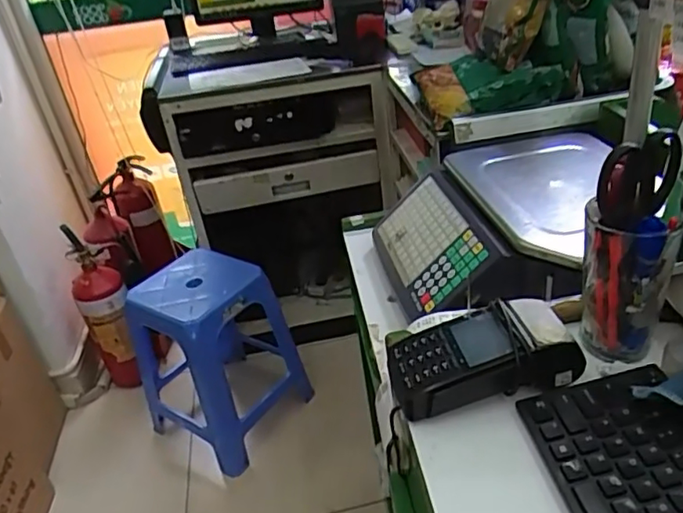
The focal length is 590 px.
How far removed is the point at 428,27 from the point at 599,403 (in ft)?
4.25

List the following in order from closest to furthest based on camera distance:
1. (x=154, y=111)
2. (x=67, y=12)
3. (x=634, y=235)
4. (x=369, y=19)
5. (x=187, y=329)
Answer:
(x=634, y=235) < (x=187, y=329) < (x=154, y=111) < (x=369, y=19) < (x=67, y=12)

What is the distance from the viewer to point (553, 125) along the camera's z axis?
103.0 centimetres

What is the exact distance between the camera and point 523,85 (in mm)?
1005

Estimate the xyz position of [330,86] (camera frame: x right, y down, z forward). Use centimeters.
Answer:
(-3.0, -46.5, 163.0)

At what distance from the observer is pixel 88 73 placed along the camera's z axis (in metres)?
2.10

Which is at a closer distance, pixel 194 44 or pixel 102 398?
pixel 102 398

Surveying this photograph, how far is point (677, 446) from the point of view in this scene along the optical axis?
1.367 ft

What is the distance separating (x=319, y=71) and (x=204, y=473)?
1085 mm

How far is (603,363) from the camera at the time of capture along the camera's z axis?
0.51 m

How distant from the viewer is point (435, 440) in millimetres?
487

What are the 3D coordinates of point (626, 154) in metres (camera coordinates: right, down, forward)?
(0.206, -0.073, 0.417)

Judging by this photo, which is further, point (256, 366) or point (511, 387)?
point (256, 366)

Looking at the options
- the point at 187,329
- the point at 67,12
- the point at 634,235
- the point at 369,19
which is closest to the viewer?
the point at 634,235

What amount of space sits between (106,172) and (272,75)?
0.92 meters

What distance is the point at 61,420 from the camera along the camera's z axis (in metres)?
1.86

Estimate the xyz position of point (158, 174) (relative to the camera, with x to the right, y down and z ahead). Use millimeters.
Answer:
(-654, -294, 2179)

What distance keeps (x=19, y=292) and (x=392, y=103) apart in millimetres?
1181

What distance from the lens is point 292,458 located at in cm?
157.3

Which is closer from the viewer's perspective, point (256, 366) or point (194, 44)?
point (256, 366)

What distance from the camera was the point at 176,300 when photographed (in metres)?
1.46

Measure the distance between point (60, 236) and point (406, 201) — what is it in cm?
121.2

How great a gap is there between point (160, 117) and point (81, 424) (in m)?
0.96
